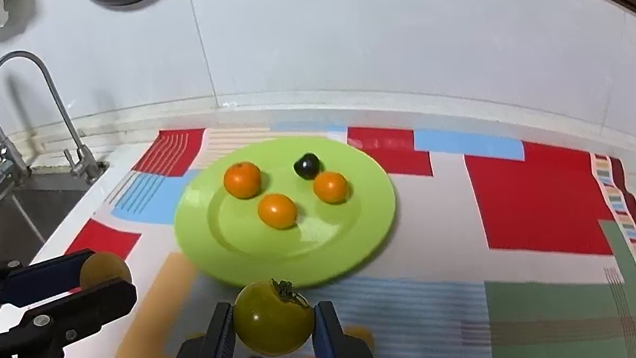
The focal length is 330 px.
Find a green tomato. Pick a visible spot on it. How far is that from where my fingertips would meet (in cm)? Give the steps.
Where the fingertips would meet: pixel (276, 313), depth ~ 12.9 cm
Green tomato: pixel (273, 318), depth ~ 10.6 cm
Ahead = object depth - fingertip depth = 10.6 - 12.9 = -2.3 cm
Right of the fingertips ~ -0.1 cm
Down from the fingertips ~ -0.5 cm
Straight-line distance = sqrt(ahead**2 + right**2 + down**2) = sqrt((-2.3)**2 + (-0.1)**2 + (-0.5)**2) = 2.4 cm
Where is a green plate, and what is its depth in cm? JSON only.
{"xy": [343, 256], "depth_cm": 26.2}
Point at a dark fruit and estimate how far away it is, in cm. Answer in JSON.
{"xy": [307, 166], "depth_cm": 34.6}
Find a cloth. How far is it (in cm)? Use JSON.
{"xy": [536, 197], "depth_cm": 28.6}
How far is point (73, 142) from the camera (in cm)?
56.4
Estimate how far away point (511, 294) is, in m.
0.220
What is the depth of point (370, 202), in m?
0.305
